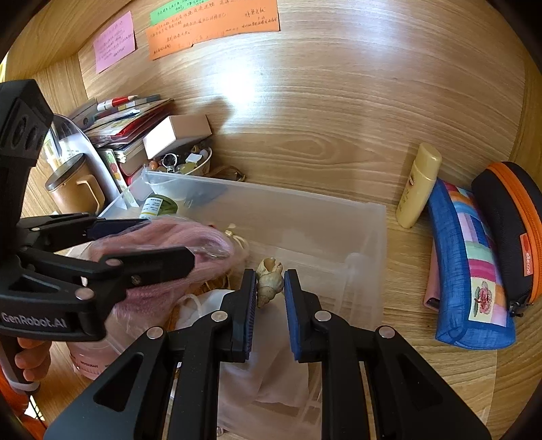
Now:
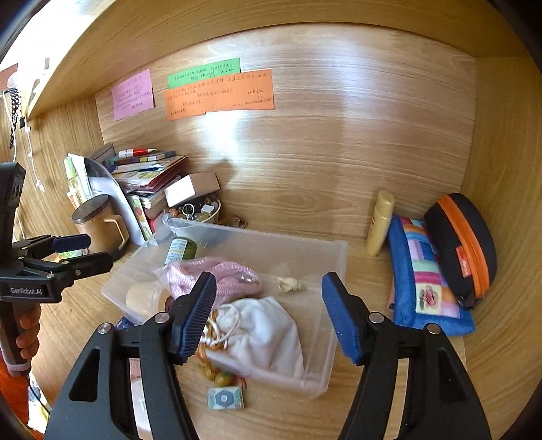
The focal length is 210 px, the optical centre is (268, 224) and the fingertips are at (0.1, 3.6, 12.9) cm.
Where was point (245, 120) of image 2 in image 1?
[241, 47]
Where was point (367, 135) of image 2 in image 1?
[402, 69]
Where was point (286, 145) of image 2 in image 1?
[295, 75]
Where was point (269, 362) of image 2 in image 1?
[258, 388]
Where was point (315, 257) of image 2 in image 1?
[339, 224]
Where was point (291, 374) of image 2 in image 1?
[289, 400]
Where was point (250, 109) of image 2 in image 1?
[247, 32]
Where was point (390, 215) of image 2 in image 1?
[435, 175]
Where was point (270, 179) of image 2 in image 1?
[276, 120]
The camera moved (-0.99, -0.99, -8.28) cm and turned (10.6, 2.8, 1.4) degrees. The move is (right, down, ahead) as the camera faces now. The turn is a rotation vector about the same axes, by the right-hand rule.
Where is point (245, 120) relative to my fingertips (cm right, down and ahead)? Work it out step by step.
Same point in image 1: (241, 47)
Lens distortion: too large to triangulate
Depth by eye ≈ 29.6 cm
Right of the camera ≈ -3.6 cm
Down from the camera ≈ -16.2 cm
From the fingertips = (right, down, depth) - fingertips = (-3.6, -16.2, 29.6) - (0.1, 3.6, 12.9) = (-3.7, -19.8, 16.7) cm
Is that point where the fingertips would close? no
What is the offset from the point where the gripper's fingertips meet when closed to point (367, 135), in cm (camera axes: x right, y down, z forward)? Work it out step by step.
Same point in image 1: (402, 69)
Lens distortion: too large to triangulate
Depth by eye ≈ 25.4 cm
Right of the camera ≈ 14.0 cm
Down from the camera ≈ -12.6 cm
From the fingertips = (right, down, depth) - fingertips = (14.0, -12.6, 25.4) - (0.1, 3.6, 12.9) = (13.9, -16.2, 12.5) cm
Is that point where the fingertips would close? no
